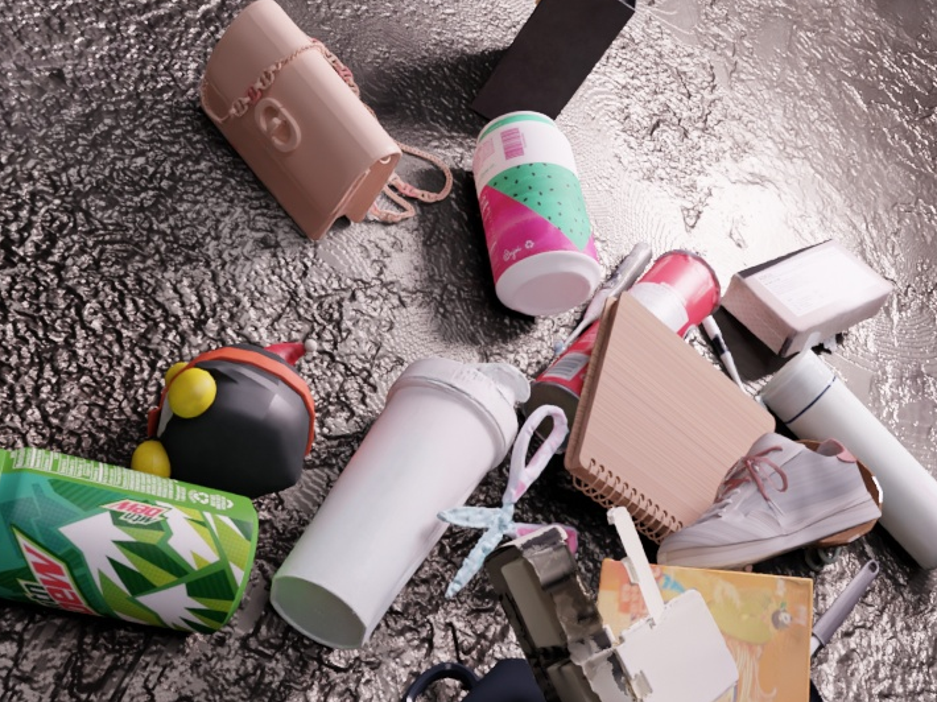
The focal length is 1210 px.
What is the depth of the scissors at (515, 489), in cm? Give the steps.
Edges: (559, 407), (445, 596)
True span across the line of sight ≈ 15.5 cm
Apparent span = √((559 - 445)² + (596 - 407)²) = 221 px
Depth = focal length × true span / apparent span = 1210 × 15.5 / 221 = 84.9 cm
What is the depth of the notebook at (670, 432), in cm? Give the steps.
Edges: (600, 321), (749, 450)
True span across the line of sight ≈ 15.8 cm
Apparent span = √((749 - 600)² + (450 - 321)²) = 197 px
Depth = focal length × true span / apparent span = 1210 × 15.8 / 197 = 97.0 cm
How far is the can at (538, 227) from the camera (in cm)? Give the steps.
Edges: (505, 114), (557, 315)
True span across the line of sight ≈ 17.7 cm
Apparent span = √((557 - 505)² + (315 - 114)²) = 208 px
Depth = focal length × true span / apparent span = 1210 × 17.7 / 208 = 103.0 cm
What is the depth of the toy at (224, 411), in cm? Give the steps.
Edges: (133, 452), (310, 452)
True span across the line of sight ≈ 11.3 cm
Apparent span = 310 - 133 = 177 px
Depth = focal length × true span / apparent span = 1210 × 11.3 / 177 = 77.2 cm
